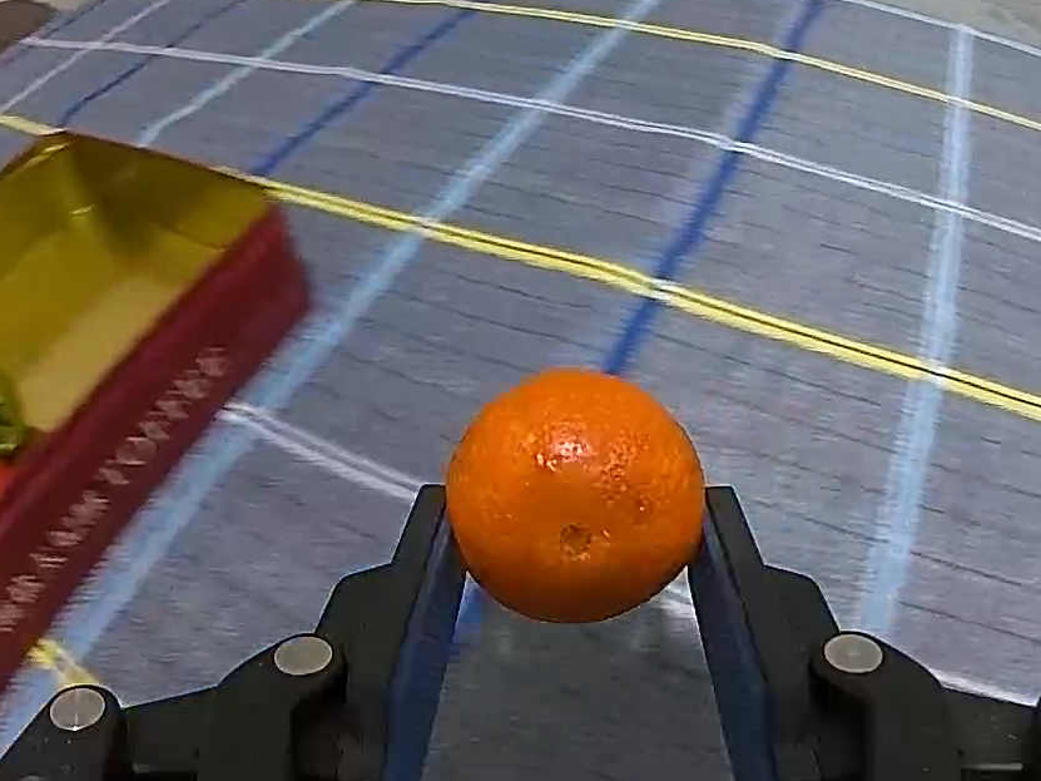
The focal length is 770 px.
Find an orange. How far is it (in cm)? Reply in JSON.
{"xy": [576, 487], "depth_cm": 9.8}
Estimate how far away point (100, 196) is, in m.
0.324
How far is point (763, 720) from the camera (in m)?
0.070
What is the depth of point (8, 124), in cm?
42.9
